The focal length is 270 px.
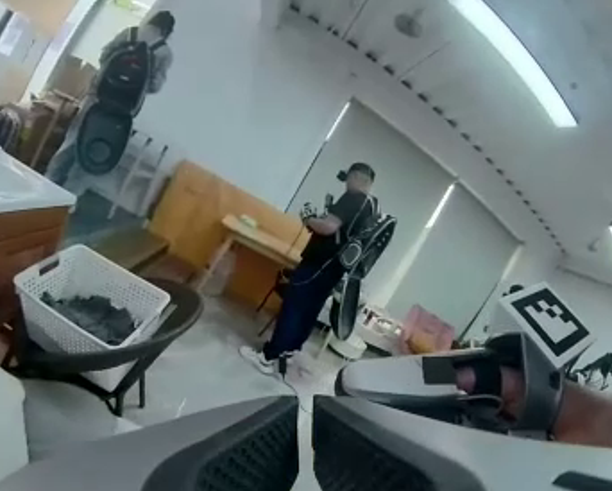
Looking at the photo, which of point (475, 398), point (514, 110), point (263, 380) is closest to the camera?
point (475, 398)

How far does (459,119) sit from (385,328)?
2827mm

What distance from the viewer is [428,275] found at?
371.0 centimetres

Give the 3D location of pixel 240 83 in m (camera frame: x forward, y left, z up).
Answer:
(2.717, 0.716, 1.789)

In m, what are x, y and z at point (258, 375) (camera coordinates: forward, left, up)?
(1.795, 0.345, -0.931)

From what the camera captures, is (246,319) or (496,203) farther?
(496,203)

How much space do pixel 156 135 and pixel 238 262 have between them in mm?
1650

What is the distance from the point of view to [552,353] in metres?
0.128

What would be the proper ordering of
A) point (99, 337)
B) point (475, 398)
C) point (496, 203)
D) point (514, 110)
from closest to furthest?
1. point (475, 398)
2. point (99, 337)
3. point (514, 110)
4. point (496, 203)

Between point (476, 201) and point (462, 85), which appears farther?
point (476, 201)

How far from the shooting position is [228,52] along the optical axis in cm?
261.7

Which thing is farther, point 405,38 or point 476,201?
point 476,201

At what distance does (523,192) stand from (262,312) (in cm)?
413.7

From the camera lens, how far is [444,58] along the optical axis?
2.188 m

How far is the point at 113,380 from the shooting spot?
603 mm

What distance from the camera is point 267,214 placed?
2933 millimetres

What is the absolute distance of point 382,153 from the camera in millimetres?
3300

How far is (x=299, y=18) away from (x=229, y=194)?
7.311 ft

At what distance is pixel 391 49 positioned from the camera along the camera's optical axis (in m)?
2.521

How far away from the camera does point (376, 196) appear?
133.57 inches

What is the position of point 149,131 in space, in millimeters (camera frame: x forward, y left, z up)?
(2588, 1677, 1241)

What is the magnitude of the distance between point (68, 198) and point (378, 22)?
293.4 cm

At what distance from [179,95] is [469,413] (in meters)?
3.343
